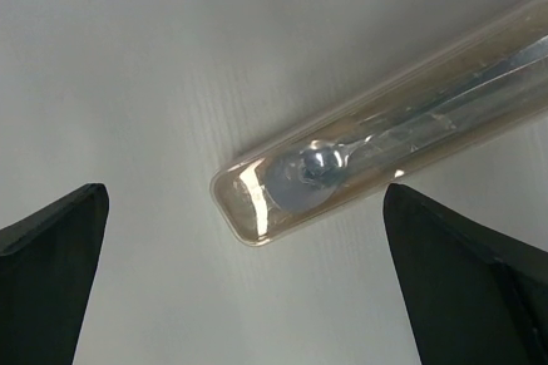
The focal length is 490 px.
Query: I need to line up with the plastic case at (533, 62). How far sideways? (Unit: centimetres) Leave out the unit. Count right as positive.
Result: 13.3
Query: How far forward along the approach axis does the plastic case sit relative to the gripper's fingertips? (Unit: centimetres) Leave out the unit.
Result: 8.7
